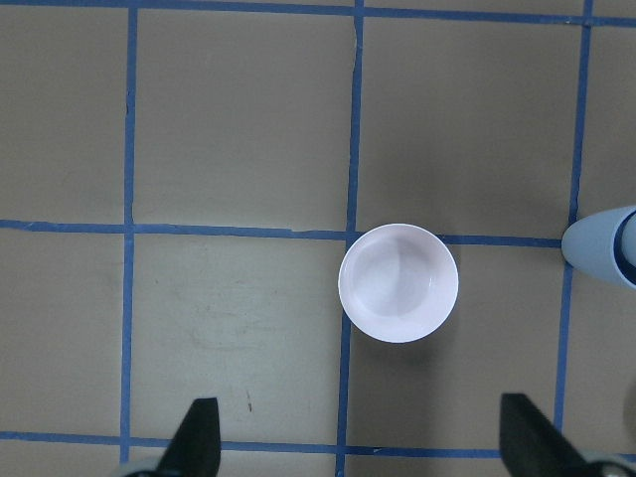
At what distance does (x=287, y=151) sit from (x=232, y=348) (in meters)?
0.219

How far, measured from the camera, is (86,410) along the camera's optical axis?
50.8cm

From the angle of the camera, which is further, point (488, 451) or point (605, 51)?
point (488, 451)

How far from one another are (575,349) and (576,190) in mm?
173

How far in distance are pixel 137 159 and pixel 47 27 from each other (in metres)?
0.160

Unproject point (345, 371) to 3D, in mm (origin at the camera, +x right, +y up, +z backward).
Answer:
(21, -146, -506)

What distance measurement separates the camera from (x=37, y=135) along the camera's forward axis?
484mm

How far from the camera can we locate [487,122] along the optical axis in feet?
1.588

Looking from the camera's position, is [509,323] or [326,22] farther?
[509,323]

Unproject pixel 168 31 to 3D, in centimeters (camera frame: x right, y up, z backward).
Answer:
(-16.1, 21.0, -47.4)

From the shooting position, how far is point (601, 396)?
512mm

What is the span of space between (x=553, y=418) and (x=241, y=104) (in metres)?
0.479

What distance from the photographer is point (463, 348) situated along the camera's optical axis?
505mm

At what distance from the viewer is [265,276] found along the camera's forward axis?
0.497m

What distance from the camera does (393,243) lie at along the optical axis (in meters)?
0.491

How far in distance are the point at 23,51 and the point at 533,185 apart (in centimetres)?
54.8

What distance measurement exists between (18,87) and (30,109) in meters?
0.025

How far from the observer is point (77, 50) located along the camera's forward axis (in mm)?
475

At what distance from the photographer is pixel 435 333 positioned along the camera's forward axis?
0.504m

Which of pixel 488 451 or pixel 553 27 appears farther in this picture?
pixel 488 451

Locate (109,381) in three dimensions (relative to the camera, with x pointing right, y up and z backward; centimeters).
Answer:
(-23.6, -15.7, -50.6)
